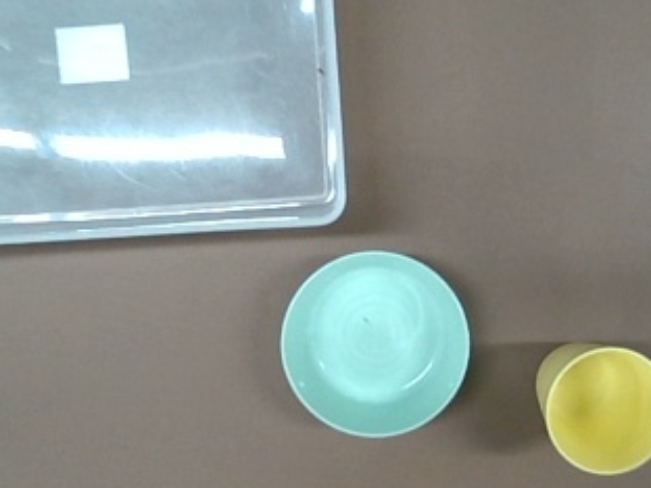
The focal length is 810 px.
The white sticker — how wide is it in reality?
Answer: Around 4.5 cm.
